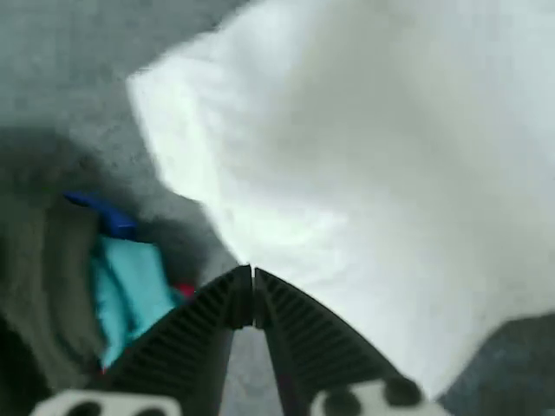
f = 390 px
Which is further off, the spot at pixel column 271, row 313 or the spot at pixel column 504, row 335? -> the spot at pixel column 504, row 335
From the camera, how far is the spot at pixel column 388, row 250? Spell it out. -> twenty centimetres
Check whether the distance from the camera to the spot at pixel column 269, row 125 is below 30 centimetres. -> yes
Is the distance from the camera to the spot at pixel column 104, row 208 greater than the distance to the spot at pixel column 3, row 302? -> yes
Give the depth of the spot at pixel column 527, row 120 relative to the camera. Spell it out. -> eighteen centimetres
How far is it from the spot at pixel column 104, row 208 over to the spot at pixel column 527, row 120? Spell it out. -> twenty-one centimetres
How distant is the spot at pixel column 504, row 335 from the spot at pixel column 271, row 313? Spell it out. -> fourteen centimetres
